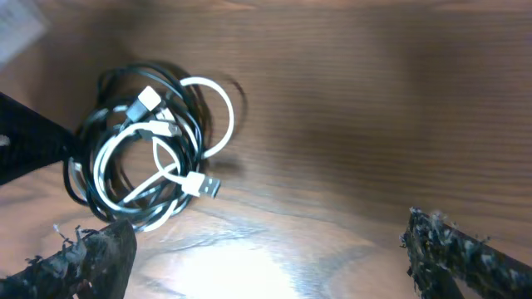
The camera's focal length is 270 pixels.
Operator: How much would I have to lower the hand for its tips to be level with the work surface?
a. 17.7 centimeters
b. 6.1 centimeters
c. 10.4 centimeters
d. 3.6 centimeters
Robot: c
